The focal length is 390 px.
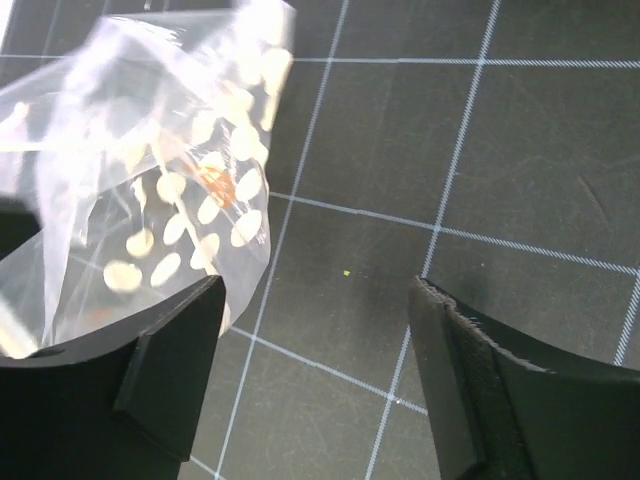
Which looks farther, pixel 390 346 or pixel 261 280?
pixel 261 280

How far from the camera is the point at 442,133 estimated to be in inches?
9.73

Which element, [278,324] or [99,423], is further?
[278,324]

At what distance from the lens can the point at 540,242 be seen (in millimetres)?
215

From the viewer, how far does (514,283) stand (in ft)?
0.715

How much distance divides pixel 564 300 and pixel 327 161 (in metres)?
0.171

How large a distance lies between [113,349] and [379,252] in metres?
0.196

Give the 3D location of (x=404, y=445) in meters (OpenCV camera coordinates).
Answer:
(0.050, 0.123, 0.233)

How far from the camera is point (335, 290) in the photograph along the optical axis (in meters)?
0.267

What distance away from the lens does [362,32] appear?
28.3 cm

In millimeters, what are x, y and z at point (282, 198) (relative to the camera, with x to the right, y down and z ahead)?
(-29, -31, 296)

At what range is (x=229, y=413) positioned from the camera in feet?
0.959

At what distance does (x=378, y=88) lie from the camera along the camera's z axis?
0.271 meters

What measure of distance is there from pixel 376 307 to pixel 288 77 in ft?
0.625

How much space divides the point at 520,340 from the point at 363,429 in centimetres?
18.8

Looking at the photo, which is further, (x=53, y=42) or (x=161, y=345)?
(x=53, y=42)

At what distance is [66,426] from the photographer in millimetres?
63

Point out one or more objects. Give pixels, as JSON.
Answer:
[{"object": "bag", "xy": [160, 190]}]
